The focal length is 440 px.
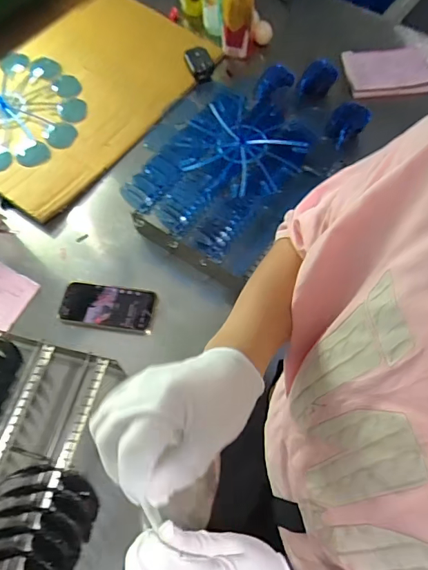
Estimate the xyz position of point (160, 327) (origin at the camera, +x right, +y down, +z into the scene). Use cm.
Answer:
(-10.0, 7.9, 82.3)

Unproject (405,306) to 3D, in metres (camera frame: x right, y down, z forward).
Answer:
(0.126, 0.014, 0.292)

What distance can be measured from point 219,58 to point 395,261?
2.827ft

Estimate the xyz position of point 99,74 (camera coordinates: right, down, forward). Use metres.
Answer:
(-0.245, -0.449, 0.957)

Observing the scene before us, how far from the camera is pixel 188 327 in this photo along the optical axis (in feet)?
2.717

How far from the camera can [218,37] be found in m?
1.045

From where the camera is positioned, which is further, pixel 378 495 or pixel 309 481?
pixel 309 481

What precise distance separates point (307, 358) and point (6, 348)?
0.459 meters

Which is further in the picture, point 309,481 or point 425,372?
point 309,481

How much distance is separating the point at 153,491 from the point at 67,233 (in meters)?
0.636

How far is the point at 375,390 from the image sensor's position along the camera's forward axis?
32.0 cm

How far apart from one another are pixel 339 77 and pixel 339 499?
0.866 metres

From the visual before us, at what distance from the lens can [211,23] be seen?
106.7 centimetres

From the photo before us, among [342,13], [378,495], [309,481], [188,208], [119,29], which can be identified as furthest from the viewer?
[342,13]

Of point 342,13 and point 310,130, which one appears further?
point 342,13

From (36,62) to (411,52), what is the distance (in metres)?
0.827

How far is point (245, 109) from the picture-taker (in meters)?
0.794

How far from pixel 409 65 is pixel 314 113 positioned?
1.015 feet

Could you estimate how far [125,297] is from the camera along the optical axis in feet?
2.419

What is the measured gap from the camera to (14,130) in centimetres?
91.5

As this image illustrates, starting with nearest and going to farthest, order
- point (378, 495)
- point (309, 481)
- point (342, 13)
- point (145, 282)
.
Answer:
point (378, 495) → point (309, 481) → point (145, 282) → point (342, 13)

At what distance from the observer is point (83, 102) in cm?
96.0

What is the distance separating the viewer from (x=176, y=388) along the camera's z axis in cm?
28.5
